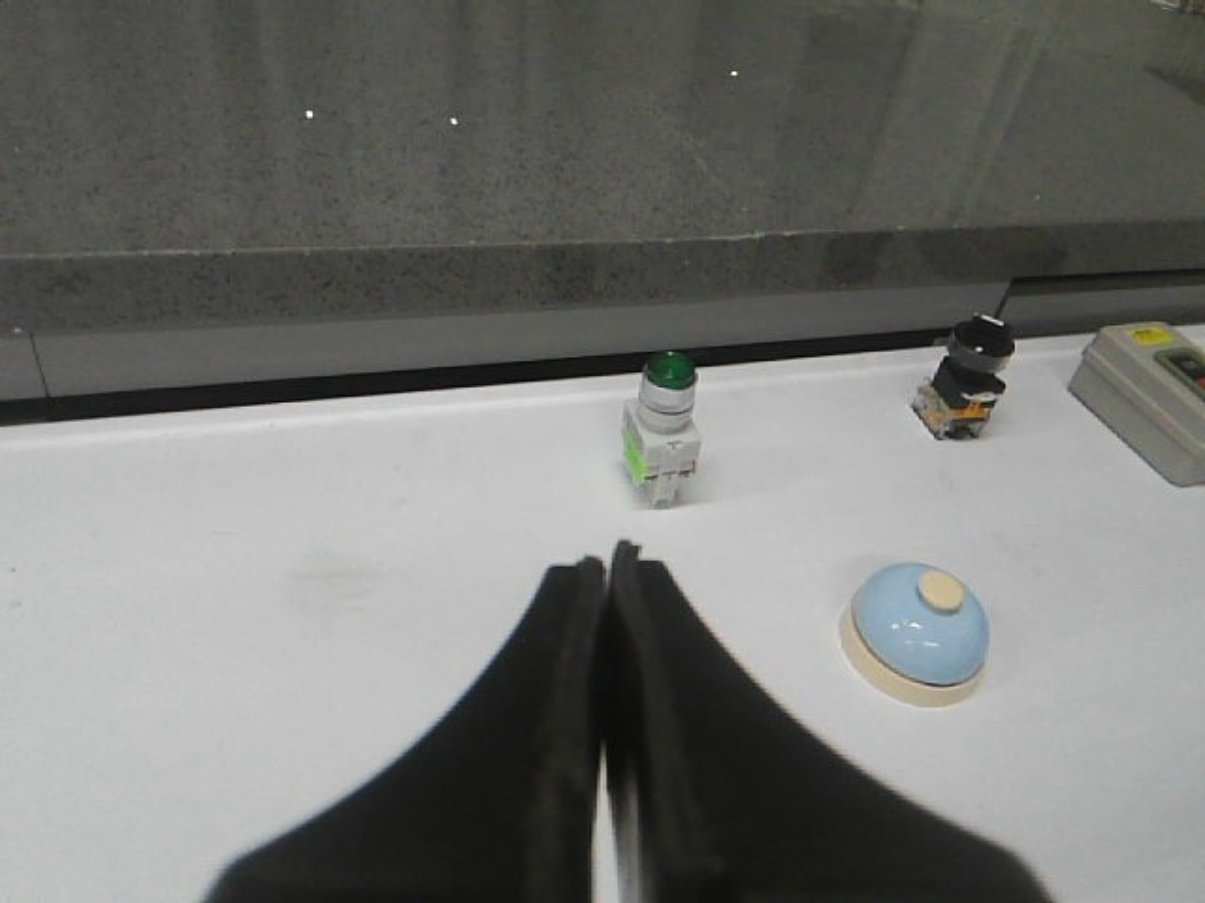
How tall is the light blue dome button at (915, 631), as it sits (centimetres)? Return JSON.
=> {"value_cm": 4.3}
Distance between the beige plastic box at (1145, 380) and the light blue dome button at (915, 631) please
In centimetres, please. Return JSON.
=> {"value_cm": 27.7}
